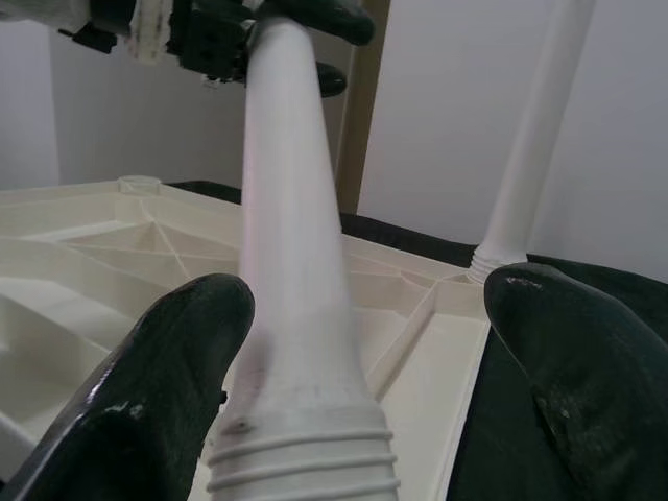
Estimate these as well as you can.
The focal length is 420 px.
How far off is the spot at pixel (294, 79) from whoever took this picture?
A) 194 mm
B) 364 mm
A) 194 mm
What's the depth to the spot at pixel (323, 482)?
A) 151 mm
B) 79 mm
B) 79 mm
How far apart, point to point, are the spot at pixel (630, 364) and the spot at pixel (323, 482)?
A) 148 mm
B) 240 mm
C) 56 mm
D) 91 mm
C) 56 mm
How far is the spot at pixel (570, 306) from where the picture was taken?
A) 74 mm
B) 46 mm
A) 74 mm
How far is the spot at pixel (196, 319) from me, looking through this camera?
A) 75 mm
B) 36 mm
A) 75 mm
